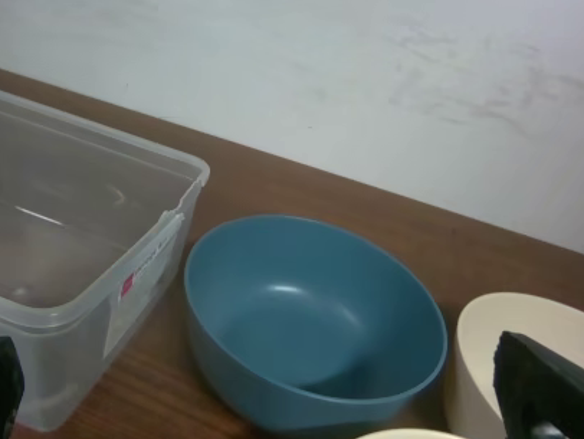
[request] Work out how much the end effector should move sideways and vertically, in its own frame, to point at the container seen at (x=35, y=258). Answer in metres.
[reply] Aligning the claw with the container seen at (x=35, y=258) in the gripper frame takes 0.165 metres to the left and 0.126 metres down.
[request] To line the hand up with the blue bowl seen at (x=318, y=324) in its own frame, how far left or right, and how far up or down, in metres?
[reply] Go 0.054 metres to the right and 0.172 metres down.
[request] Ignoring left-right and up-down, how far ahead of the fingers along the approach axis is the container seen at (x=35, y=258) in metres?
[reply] 0.234 metres from the fingertips.
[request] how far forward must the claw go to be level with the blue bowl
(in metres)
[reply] Something like 0.214 metres.
